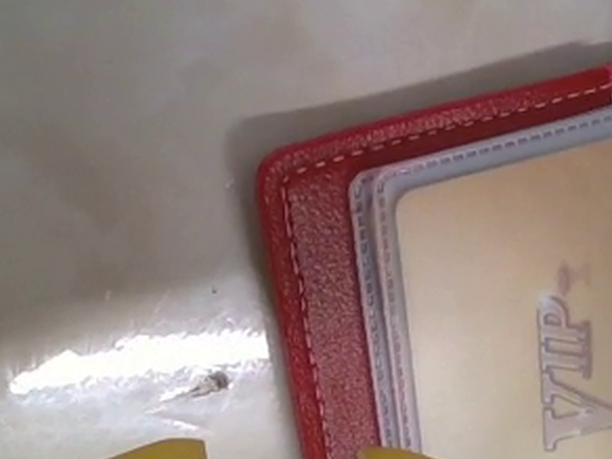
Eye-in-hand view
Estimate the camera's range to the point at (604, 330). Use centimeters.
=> 14.5 cm, roughly.
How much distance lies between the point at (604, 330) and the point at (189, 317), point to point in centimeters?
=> Estimated: 7.3 cm.
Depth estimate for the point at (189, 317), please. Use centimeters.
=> Maybe 12.0 cm.
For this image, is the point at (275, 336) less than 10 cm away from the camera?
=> no
